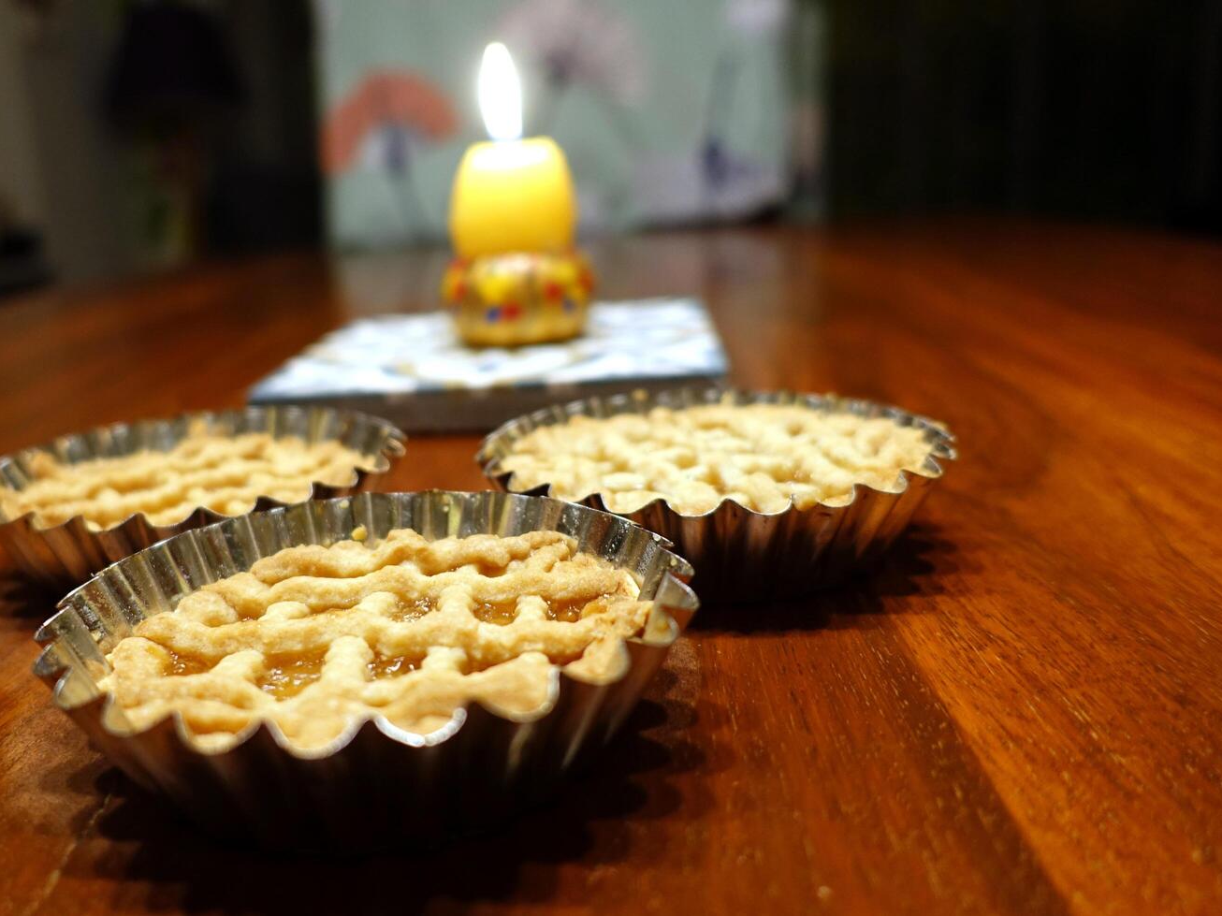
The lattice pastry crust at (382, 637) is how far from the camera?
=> About 0.232 m.
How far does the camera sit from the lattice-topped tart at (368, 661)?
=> I'd estimate 0.227 m.
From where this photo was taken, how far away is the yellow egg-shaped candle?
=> The depth is 0.481 m.
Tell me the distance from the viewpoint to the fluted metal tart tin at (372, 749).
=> That's 0.189 m.
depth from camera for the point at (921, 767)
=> Roughly 0.211 m from the viewpoint.
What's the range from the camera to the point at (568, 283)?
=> Estimated at 0.479 m.
